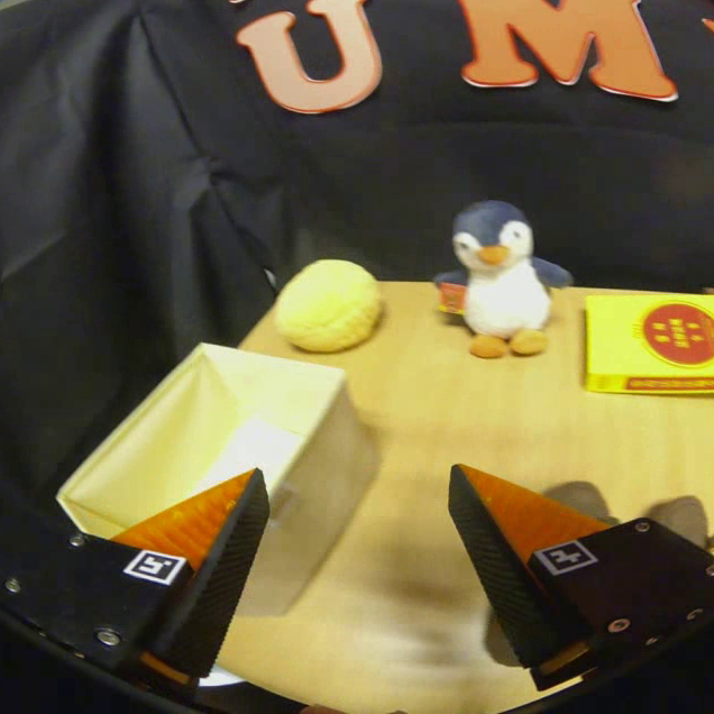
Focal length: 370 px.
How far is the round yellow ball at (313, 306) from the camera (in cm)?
54.3
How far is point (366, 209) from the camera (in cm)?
76.4
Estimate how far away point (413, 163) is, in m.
0.621
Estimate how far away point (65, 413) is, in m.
0.608
